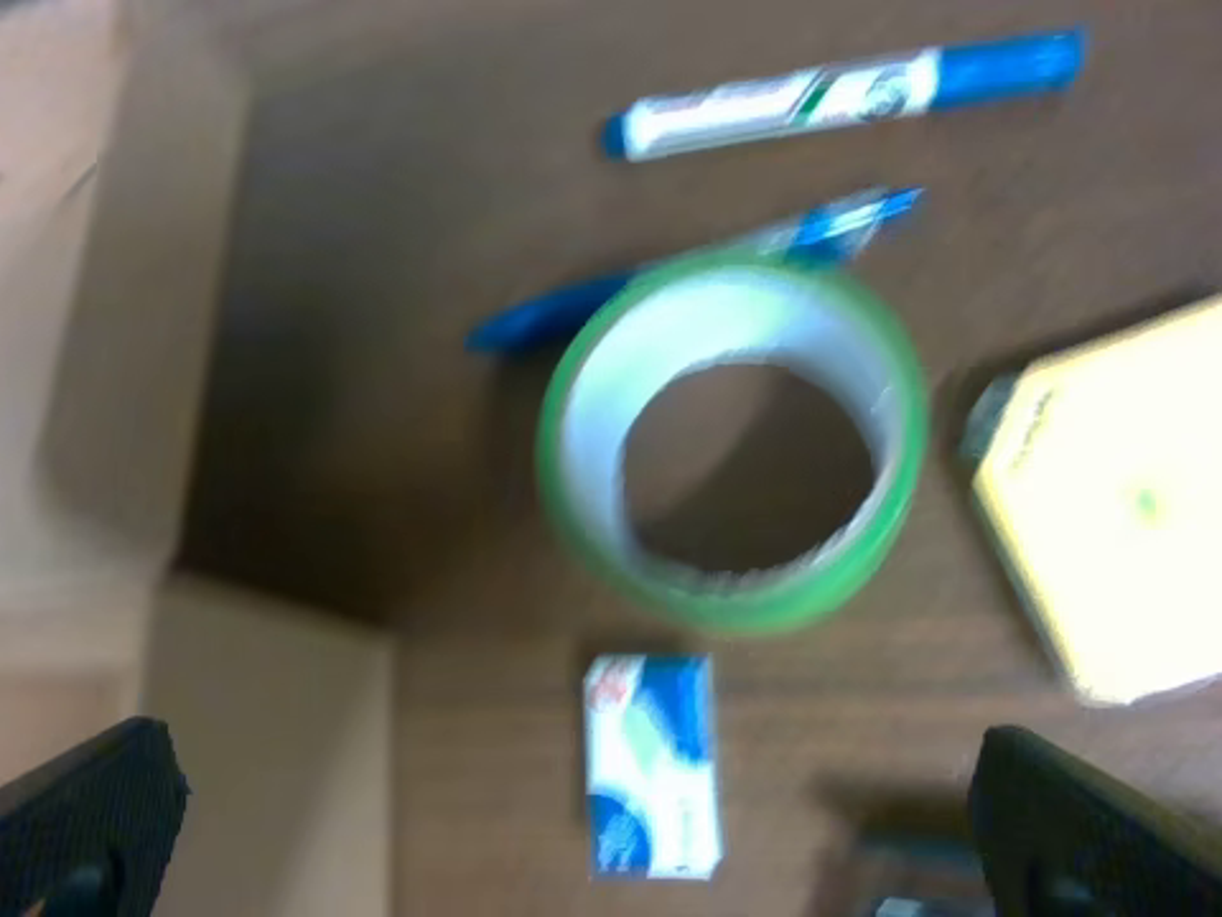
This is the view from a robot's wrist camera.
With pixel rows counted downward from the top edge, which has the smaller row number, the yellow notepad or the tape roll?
the tape roll
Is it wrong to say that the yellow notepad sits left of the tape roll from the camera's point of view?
yes
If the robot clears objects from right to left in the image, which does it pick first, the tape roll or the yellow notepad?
the yellow notepad
